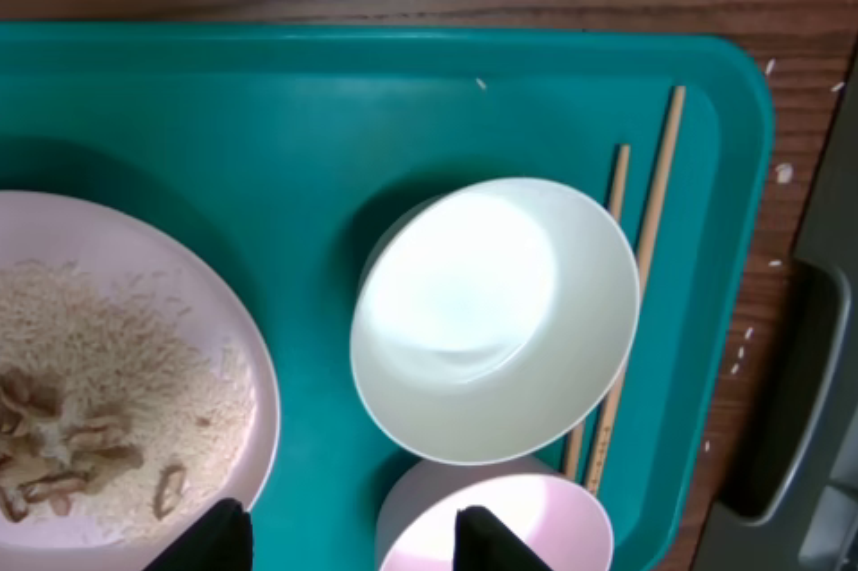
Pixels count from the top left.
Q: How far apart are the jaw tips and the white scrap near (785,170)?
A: The separation between the fingertips and the white scrap near (785,170) measures 11.8in.
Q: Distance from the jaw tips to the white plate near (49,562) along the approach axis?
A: The forward offset of the white plate near (49,562) from the gripper's fingertips along the gripper's axis is 4.7in.
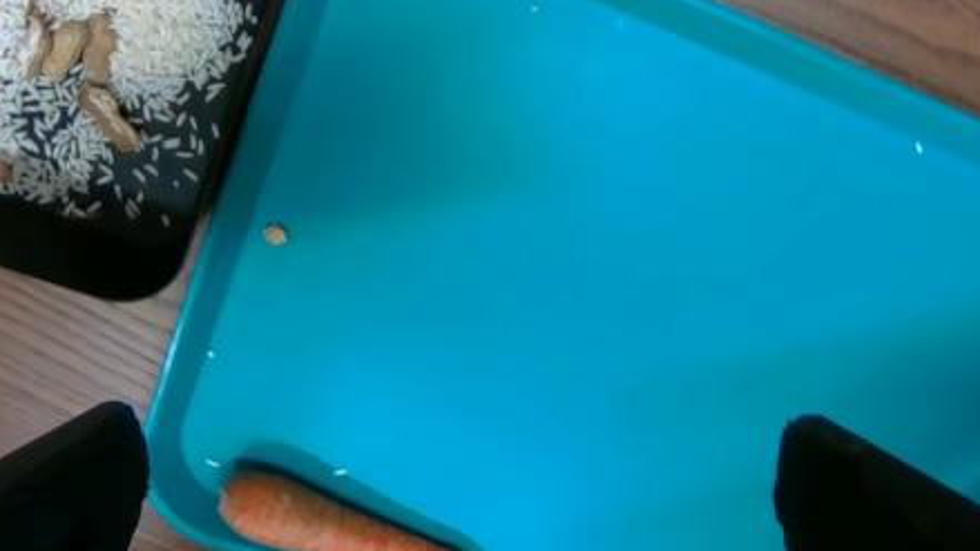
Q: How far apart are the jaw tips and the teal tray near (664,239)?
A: The separation between the fingertips and the teal tray near (664,239) measures 9.6in.
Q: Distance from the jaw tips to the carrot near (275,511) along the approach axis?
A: The forward offset of the carrot near (275,511) from the gripper's fingertips along the gripper's axis is 5.8in.
